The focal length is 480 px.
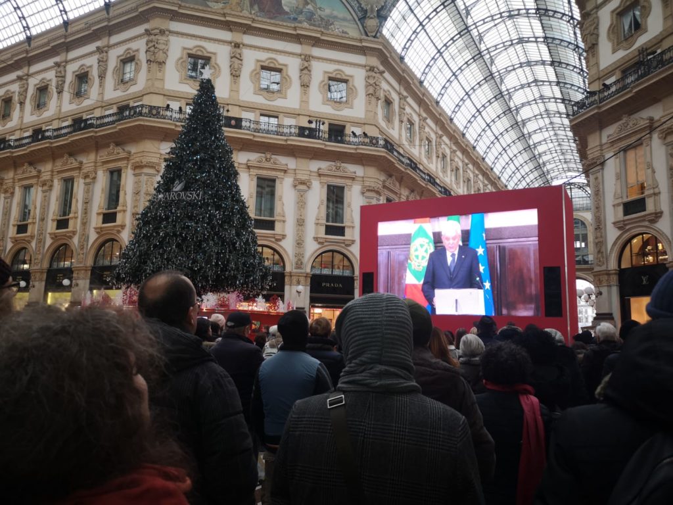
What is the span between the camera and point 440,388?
113 inches

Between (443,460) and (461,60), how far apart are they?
37.9 metres

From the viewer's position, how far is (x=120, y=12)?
26.6m

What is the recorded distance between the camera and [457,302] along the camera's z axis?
14234 millimetres

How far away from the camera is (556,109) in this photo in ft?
153

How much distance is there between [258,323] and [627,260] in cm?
1576

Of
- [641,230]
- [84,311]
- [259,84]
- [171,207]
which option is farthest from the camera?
[259,84]

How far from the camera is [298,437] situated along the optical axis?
1918 millimetres

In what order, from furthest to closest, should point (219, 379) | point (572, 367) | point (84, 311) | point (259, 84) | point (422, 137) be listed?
point (422, 137), point (259, 84), point (572, 367), point (219, 379), point (84, 311)

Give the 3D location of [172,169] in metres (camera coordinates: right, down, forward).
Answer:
(-4.71, -2.37, 13.89)

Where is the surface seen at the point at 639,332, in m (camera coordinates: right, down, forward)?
(0.93, 0.25, 1.49)

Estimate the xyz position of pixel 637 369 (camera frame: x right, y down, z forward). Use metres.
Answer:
(0.89, 0.35, 1.42)

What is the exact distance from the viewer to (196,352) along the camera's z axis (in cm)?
234

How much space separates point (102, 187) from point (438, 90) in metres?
23.8

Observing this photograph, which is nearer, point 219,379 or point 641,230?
point 219,379

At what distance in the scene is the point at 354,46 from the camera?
88.7ft

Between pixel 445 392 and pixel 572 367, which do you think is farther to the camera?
pixel 572 367

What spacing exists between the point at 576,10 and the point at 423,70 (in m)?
10.1

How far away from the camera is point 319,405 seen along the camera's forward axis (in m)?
1.94

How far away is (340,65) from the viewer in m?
27.0

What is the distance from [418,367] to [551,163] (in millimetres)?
65624

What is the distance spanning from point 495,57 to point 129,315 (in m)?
41.0

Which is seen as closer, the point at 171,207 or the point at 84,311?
the point at 84,311
